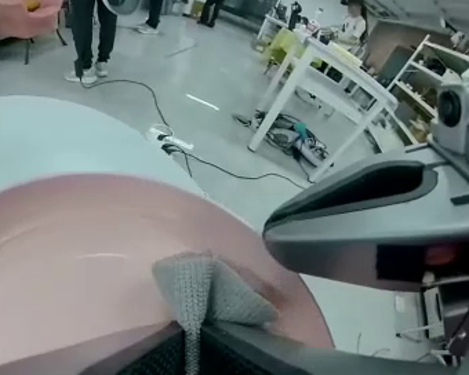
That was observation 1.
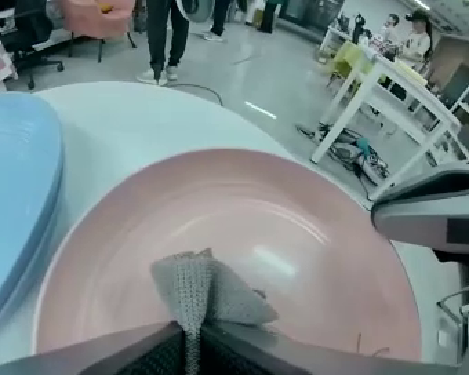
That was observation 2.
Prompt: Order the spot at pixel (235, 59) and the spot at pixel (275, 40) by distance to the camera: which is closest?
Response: the spot at pixel (235, 59)

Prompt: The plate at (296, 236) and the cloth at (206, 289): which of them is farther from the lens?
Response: the plate

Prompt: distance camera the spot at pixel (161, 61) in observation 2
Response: 1.42 m

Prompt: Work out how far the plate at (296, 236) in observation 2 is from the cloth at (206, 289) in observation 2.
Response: 0.11 m

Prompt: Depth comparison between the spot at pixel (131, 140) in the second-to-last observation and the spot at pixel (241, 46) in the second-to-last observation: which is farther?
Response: the spot at pixel (241, 46) in the second-to-last observation

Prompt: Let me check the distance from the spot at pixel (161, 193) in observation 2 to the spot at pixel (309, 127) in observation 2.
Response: 1.92 m

